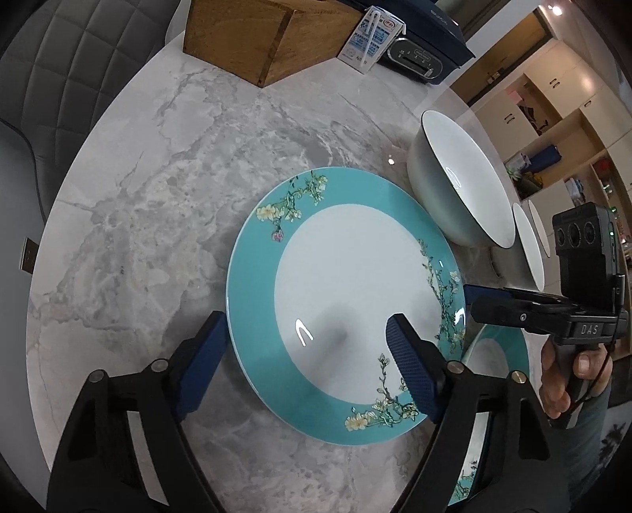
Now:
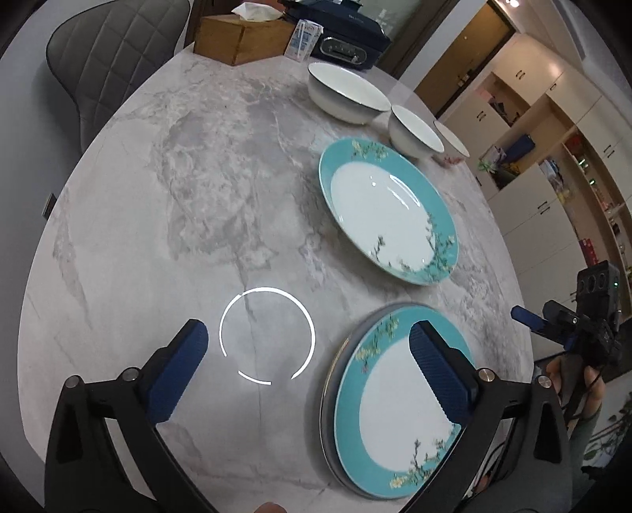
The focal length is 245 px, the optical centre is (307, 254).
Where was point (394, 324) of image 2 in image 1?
out of view
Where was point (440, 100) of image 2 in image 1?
[468, 93]
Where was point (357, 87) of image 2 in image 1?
[466, 158]
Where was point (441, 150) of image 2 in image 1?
[542, 279]
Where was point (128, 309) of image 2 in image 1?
out of view
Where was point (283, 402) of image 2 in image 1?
out of view
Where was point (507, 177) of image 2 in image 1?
[530, 187]
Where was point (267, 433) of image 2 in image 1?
out of view
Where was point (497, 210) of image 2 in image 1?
hidden
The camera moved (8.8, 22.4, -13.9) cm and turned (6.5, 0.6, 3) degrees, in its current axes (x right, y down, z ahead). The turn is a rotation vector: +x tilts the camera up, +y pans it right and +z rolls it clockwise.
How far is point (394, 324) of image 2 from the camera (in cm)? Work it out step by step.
Match in image 1: out of view, so can't triangulate
Depth by eye ≈ 20.0 cm
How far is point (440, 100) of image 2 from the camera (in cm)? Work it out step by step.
Match in image 1: (468, 93)
Lens distortion: too large to triangulate
Depth by eye ≈ 244.1 cm
